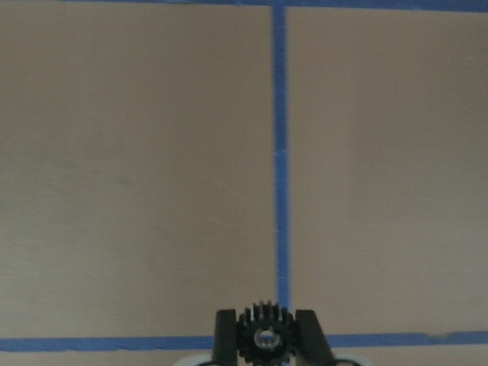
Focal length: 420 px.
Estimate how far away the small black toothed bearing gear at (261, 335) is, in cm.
14.0
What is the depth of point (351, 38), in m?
0.29
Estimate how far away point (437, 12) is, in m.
0.29
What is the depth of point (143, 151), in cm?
28.9
